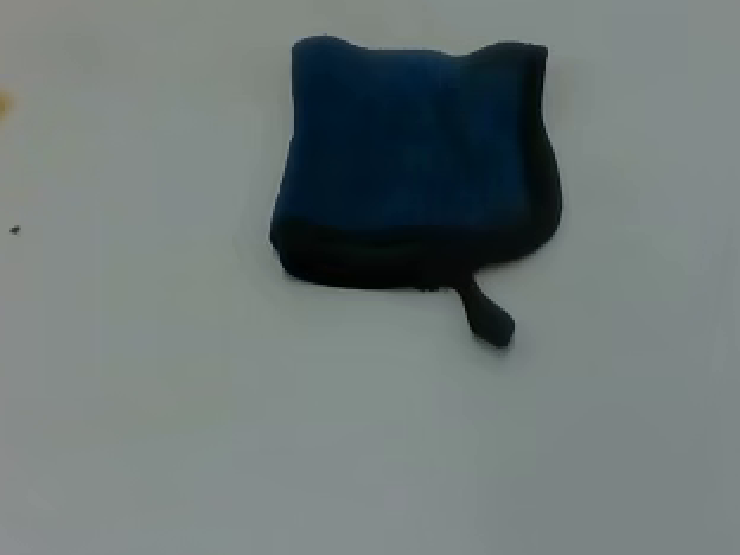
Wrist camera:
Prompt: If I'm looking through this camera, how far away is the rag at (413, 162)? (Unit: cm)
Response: 59.5 centimetres

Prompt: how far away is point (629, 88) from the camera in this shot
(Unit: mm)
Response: 629 millimetres

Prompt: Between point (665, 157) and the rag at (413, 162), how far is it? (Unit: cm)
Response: 10.5 centimetres

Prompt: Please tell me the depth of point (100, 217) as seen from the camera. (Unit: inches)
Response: 23.6 inches

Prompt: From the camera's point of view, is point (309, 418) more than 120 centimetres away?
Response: No

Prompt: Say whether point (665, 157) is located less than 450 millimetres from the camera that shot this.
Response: No

